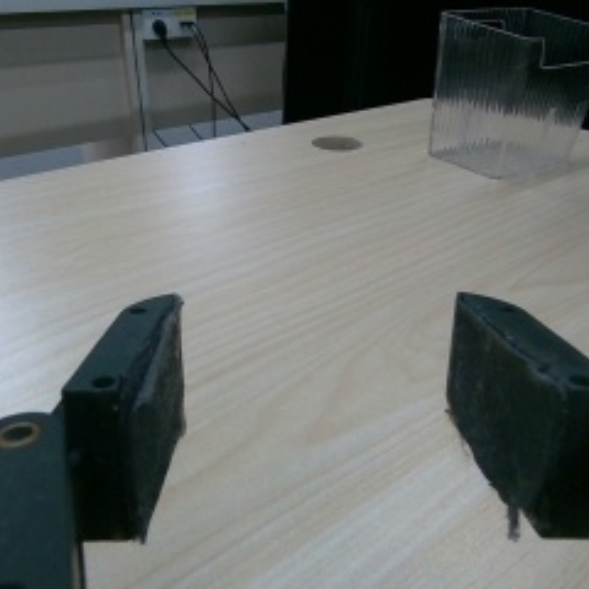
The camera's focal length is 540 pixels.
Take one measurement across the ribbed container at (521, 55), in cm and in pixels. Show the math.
Actual size ≈ 12.4 cm
Edge pixels: (437, 74), (585, 111)
Size in the image = √((585 - 437)² + (111 - 74)²) = 153 px
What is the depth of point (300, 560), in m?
0.16
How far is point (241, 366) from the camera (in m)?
0.23
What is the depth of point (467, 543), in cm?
16.3
